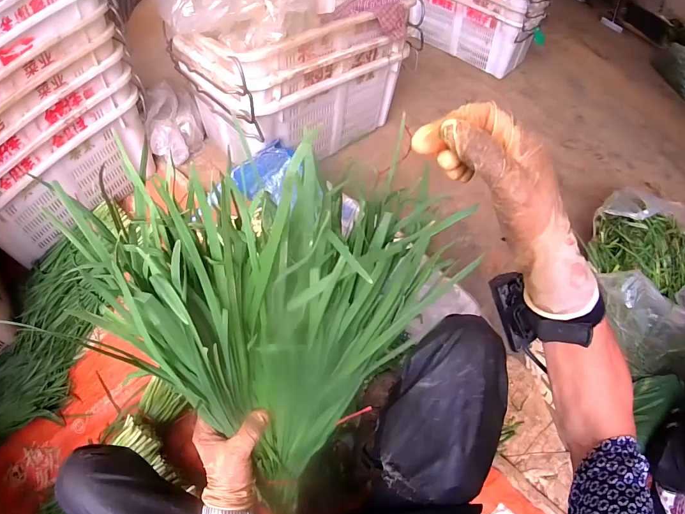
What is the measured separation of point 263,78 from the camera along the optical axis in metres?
0.851

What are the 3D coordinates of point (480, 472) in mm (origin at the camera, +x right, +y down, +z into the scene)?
(201, 299, 470)

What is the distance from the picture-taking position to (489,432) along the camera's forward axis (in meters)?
0.493

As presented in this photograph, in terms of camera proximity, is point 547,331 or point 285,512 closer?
point 547,331

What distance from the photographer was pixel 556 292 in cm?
25.9

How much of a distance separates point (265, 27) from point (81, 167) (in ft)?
2.151

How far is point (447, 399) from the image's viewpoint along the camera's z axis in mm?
500

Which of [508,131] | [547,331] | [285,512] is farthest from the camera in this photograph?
[285,512]

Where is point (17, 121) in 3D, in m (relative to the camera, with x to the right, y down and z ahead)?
(-0.780, -0.338, 0.669)

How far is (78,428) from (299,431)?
0.734m

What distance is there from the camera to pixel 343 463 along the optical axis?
31.85 inches

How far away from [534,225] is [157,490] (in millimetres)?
549

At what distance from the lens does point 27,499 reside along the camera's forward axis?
24.77 inches

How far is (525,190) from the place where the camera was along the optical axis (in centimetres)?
22.7

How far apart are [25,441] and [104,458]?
593 millimetres

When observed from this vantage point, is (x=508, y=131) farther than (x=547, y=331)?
No

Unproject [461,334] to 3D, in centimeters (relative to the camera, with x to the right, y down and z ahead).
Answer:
(17.2, 11.0, 53.8)

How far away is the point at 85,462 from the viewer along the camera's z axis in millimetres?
388

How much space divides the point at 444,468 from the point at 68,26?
1.158 m

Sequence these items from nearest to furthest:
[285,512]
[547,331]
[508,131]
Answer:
[508,131]
[547,331]
[285,512]

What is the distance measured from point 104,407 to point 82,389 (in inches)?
3.70

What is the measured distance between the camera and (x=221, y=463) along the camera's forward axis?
372mm
